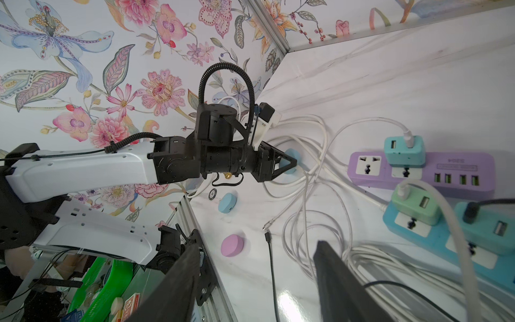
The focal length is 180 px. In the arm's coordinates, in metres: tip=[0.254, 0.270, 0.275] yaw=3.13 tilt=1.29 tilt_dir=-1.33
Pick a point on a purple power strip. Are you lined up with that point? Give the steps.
Purple power strip: at (460, 173)
Going straight down, the gripper lands at: (378, 303)
Gap right in the picture ≈ 0.147 m
Gap up in the picture ≈ 0.110 m
Picture right, in the arm's axes = (cos(yaw), sin(yaw)) = (cos(3.13), sin(3.13)) = (-1.000, 0.012)
Picture up, in the arm's axes = (-sin(yaw), cos(yaw)) = (-0.012, -1.000)
Move = gap right × picture right + gap up × picture up = 0.147 × (-1.000, 0.012) + 0.110 × (-0.012, -1.000) = (-0.148, -0.108) m
Goal = tip + move = (0.254, 0.270) + (-0.148, -0.108) = (0.106, 0.162) m
Length of the move = √((-0.148)² + (-0.108)²) = 0.183 m
Lined up (within 0.02 m)? 0.183 ≥ 0.02, so no
